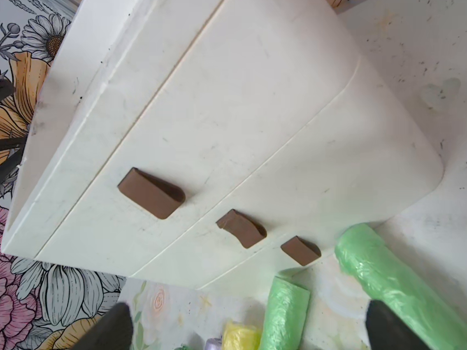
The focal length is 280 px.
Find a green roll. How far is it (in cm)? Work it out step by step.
Location: (281, 325)
Edge pixels: (262, 333), (300, 342)
Size in pixels = √((300 − 262)² + (342 − 333)²) = 39 px
True size ≈ 3.6 cm
Distance = focal length × true size ÷ size in pixels = 280 × 3.6 ÷ 39 = 25.8 cm
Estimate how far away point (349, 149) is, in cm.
17.8
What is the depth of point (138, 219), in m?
0.199
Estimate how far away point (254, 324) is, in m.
0.319
